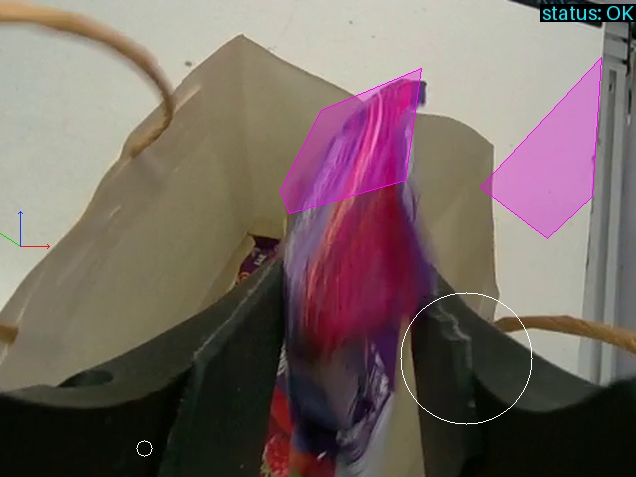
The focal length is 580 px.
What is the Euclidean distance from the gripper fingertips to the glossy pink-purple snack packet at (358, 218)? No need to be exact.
27 millimeters
